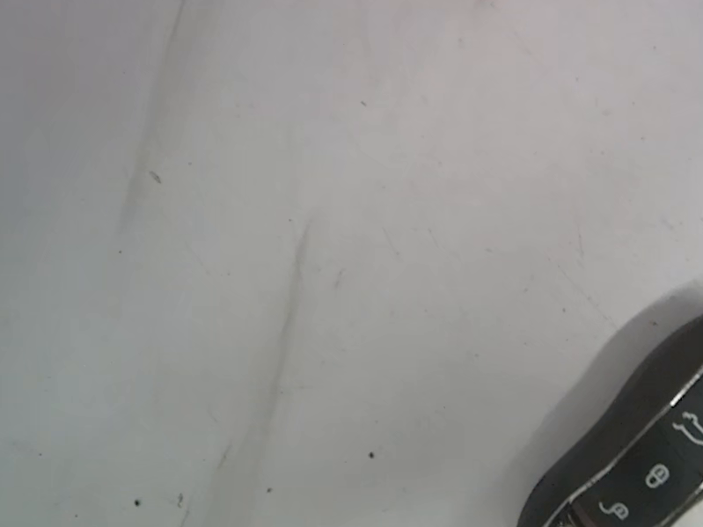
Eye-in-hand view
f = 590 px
nearest to cam (the Porsche key at (651, 461)|the surface at (203, 268)) = Porsche key at (651, 461)
farther from lens, the surface at (277, 312) or the surface at (575, 423) = surface at (277, 312)
the surface at (164, 393) depth (from camera) (centimetres) = 17.3
closer: the surface at (32, 383) or the surface at (684, 118) = surface at (684, 118)
the surface at (203, 268) / the Porsche key at (651, 461) distance (centimetres) = 12.0
lens-to-surface at (40, 383) distance (centimetres) = 18.3
straight-line distance the surface at (164, 393) to the surface at (575, 423) (centimetres) = 10.9
